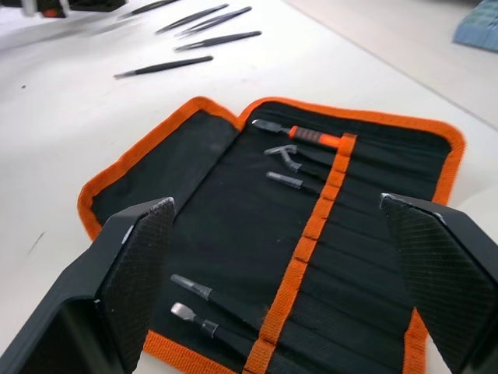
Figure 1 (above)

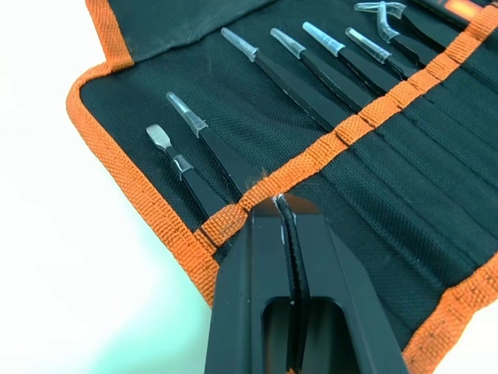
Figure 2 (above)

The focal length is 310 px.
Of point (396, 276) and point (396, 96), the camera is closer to point (396, 276).
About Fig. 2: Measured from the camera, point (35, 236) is 0.101 meters away.
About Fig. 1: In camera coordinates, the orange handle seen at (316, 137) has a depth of 0.229 meters.
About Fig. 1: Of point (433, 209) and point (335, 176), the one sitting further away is point (335, 176).
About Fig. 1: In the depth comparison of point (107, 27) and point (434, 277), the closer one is point (434, 277).
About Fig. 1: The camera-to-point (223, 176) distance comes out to 0.218 meters.
